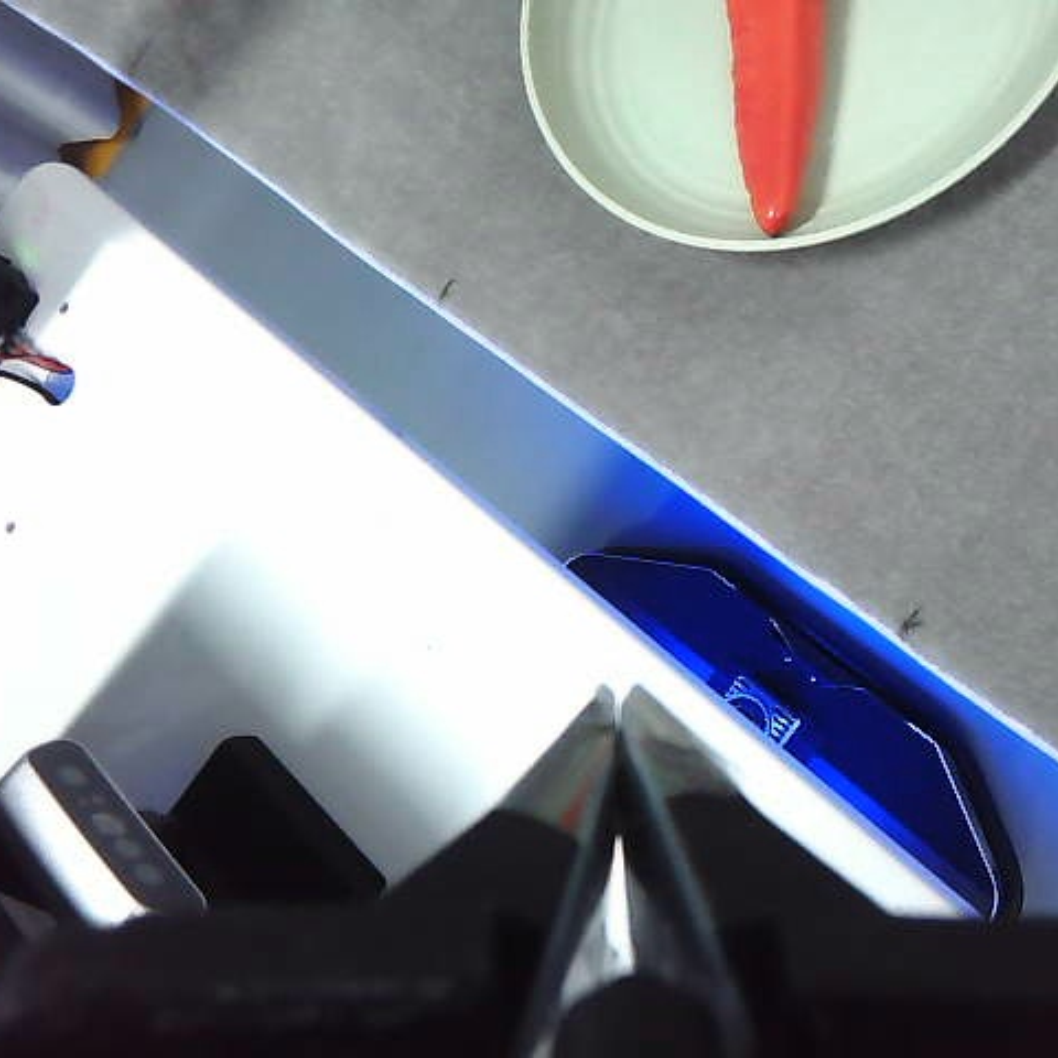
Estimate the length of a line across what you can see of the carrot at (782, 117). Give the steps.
Physical size ≈ 2.6 cm
Edges: (735, 117), (814, 117)
Size in the image = 814 - 735 = 79 px
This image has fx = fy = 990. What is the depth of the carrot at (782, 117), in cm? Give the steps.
Distance from the camera = focal length · physical size / size in the image = 990 · 2.6 / 79 = 32.6 cm
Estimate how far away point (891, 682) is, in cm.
96.7
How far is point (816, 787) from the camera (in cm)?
31.3
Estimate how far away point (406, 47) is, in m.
0.42
